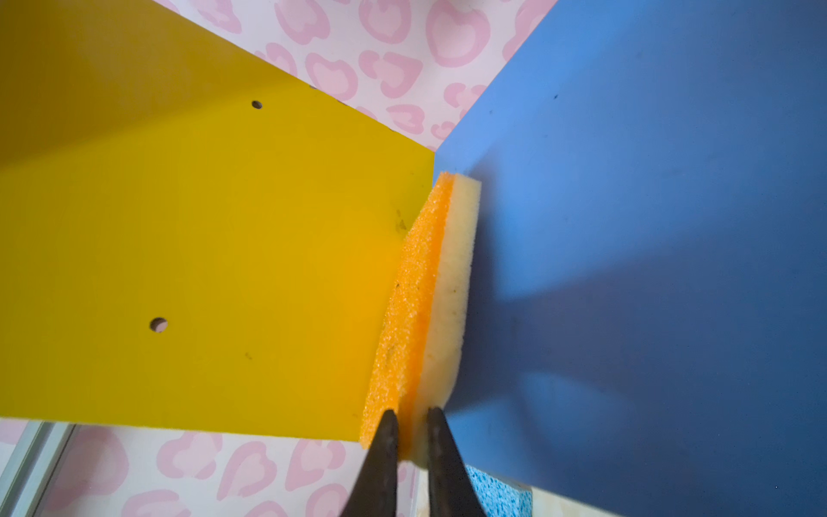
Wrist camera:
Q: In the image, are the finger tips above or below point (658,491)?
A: above
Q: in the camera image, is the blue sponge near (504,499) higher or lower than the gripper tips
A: lower
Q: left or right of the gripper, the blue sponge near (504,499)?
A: right
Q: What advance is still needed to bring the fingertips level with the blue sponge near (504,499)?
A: 70 mm
